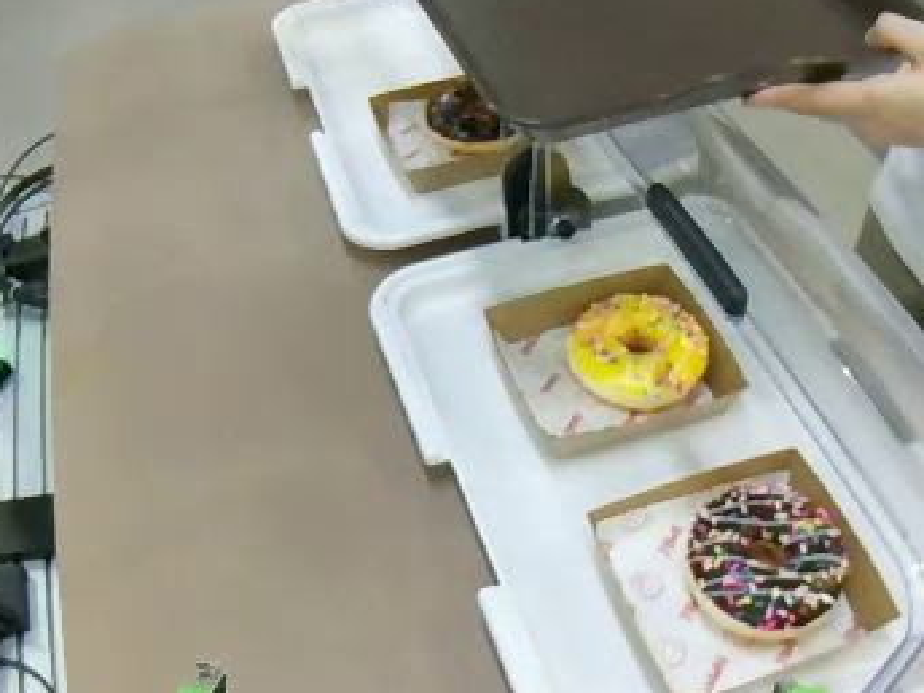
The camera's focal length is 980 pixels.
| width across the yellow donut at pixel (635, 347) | 0.09 m |
